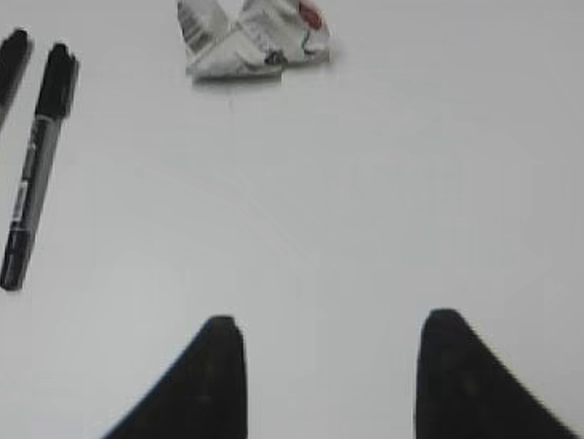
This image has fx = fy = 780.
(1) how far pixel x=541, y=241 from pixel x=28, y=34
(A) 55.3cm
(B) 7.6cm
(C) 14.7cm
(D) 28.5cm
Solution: (D) 28.5cm
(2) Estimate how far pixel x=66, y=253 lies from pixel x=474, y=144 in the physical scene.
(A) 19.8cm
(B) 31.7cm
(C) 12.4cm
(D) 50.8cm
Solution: (A) 19.8cm
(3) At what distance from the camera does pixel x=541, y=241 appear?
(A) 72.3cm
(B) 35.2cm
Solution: (B) 35.2cm
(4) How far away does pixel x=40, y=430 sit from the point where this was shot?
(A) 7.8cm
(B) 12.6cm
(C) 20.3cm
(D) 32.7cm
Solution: (D) 32.7cm
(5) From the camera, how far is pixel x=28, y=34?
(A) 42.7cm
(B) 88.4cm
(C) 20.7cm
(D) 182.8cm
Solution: (A) 42.7cm
